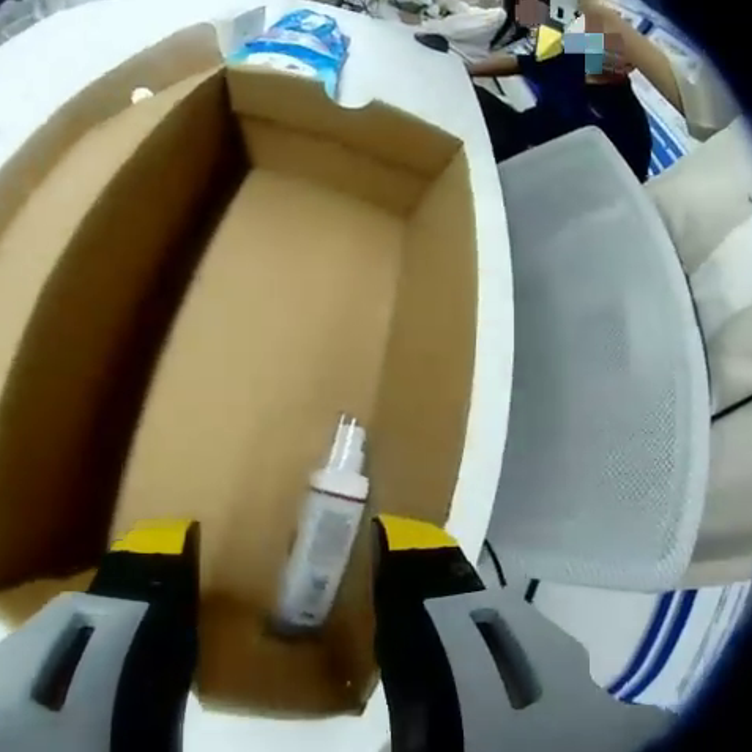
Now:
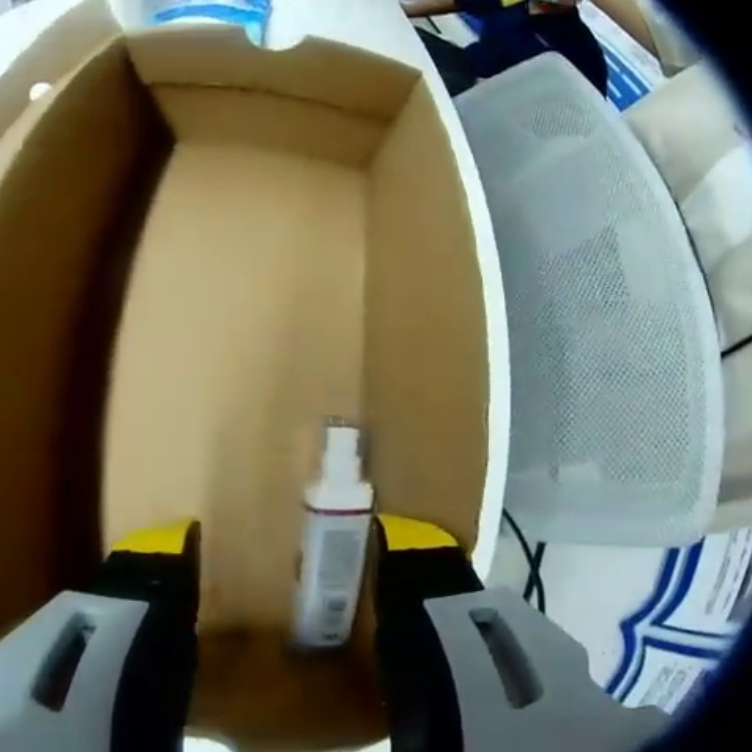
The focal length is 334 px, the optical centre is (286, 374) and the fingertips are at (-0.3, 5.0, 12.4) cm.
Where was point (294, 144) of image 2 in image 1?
[350, 187]
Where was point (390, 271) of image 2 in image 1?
[412, 307]
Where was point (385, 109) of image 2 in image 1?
[428, 170]
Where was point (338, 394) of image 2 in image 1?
[353, 402]
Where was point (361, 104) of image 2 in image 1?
[410, 163]
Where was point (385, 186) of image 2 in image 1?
[418, 236]
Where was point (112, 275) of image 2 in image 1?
[178, 275]
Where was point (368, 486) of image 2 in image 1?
[365, 479]
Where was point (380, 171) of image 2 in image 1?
[417, 222]
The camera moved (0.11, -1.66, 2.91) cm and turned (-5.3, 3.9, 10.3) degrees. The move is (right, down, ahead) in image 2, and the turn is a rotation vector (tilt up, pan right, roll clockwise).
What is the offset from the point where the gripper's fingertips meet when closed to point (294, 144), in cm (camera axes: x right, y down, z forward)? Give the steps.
In image 1: (350, 187)
Lens distortion: too large to triangulate
Depth by eye ≈ 17.1 cm
Right of the camera ≈ 0.5 cm
Down from the camera ≈ -14.3 cm
From the fingertips = (right, down, depth) - fingertips = (0.5, -14.3, 17.1) - (-0.3, 5.0, 12.4) = (0.8, -19.3, 4.7) cm
If I closed now, would that point be between the fingertips? no
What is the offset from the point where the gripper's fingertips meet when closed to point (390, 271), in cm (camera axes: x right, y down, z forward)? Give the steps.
In image 1: (412, 307)
Lens distortion: too large to triangulate
Depth by eye ≈ 14.6 cm
Right of the camera ≈ 4.9 cm
Down from the camera ≈ -4.8 cm
From the fingertips = (right, down, depth) - fingertips = (4.9, -4.8, 14.6) - (-0.3, 5.0, 12.4) = (5.2, -9.8, 2.2) cm
If I closed now, would that point be between the fingertips? no
